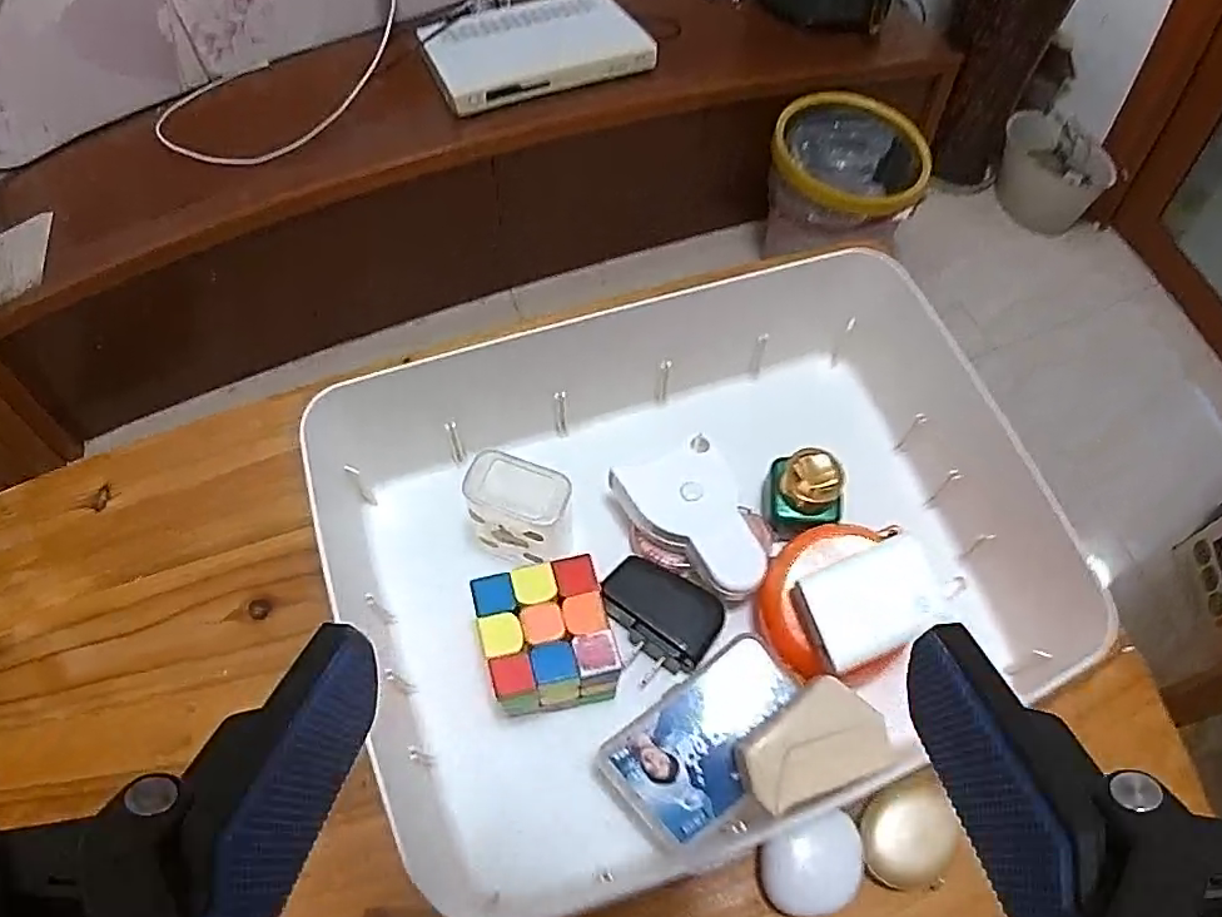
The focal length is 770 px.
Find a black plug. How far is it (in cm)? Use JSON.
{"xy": [662, 613], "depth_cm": 34.8}
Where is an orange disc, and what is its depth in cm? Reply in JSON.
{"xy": [778, 604], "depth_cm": 34.1}
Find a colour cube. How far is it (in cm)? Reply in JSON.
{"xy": [540, 630], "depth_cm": 31.0}
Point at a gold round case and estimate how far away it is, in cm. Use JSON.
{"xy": [909, 833], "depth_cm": 30.3}
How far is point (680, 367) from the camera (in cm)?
41.8
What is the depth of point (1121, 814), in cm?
6.5
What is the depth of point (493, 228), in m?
1.172
